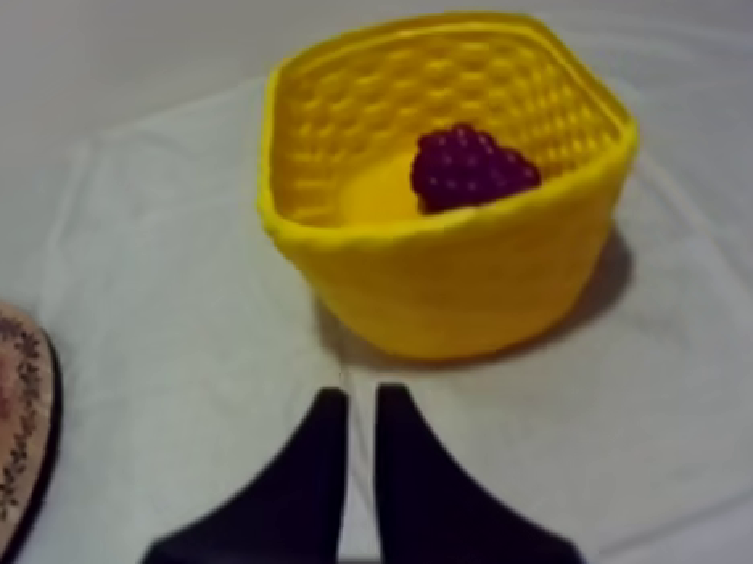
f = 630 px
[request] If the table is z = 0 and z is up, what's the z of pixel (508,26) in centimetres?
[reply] 9.2
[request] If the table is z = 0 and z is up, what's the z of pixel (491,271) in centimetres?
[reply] 6.9
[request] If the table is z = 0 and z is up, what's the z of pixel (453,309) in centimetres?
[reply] 4.9
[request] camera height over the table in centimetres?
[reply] 26.3
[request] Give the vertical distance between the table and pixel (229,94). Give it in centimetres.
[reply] 0.0
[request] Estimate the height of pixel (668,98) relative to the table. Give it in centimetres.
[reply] 0.0
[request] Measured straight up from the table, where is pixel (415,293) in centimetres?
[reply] 6.5
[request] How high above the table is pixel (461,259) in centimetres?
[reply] 8.3
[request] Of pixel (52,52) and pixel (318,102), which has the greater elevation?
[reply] pixel (52,52)
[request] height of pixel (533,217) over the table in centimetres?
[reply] 9.5
